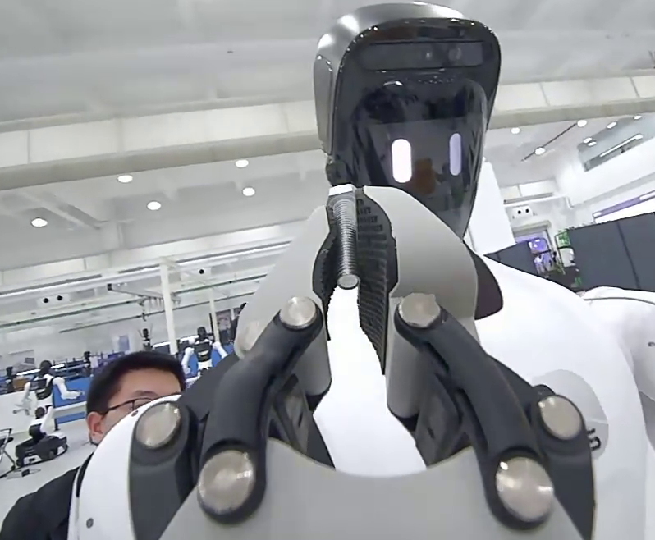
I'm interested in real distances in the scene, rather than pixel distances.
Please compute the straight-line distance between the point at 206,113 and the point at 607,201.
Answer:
Roughly 6.06 m.
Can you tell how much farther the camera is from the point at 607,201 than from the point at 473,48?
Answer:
The point at 607,201 is 5.38 m farther back.
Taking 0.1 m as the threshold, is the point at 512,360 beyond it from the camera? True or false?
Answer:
true
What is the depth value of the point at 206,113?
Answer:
I'd estimate 4.77 m.
